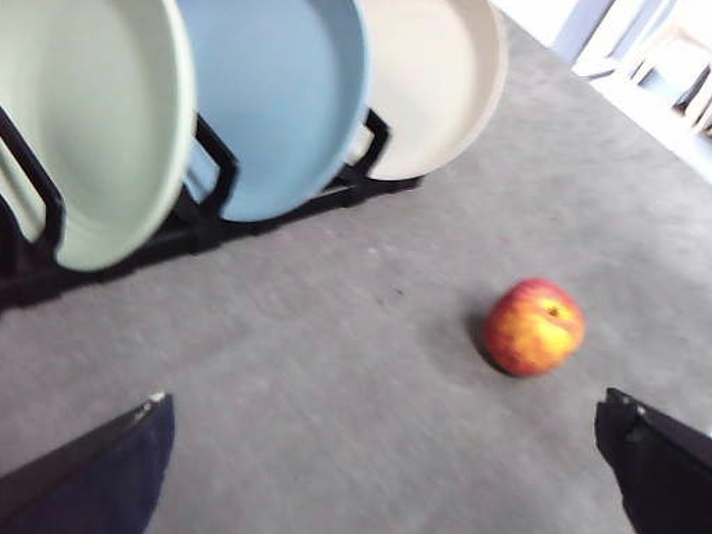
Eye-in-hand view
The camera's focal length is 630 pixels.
estimated 3D distance, the green plate at column 86, row 96 to the apple at column 536, row 328	0.346 meters
the green plate at column 86, row 96 distance from lens	0.417 meters
far object the apple at column 536, row 328 vs the point at column 82, row 379	the apple at column 536, row 328
the point at column 541, row 76/the point at column 264, row 445 closer to camera	the point at column 264, row 445
the point at column 292, row 509 distance to camera	0.372 meters
sensor-to-point at column 346, row 207 distance	0.575 meters
est. distance the point at column 554, row 461 to the point at column 292, row 509	0.207 meters
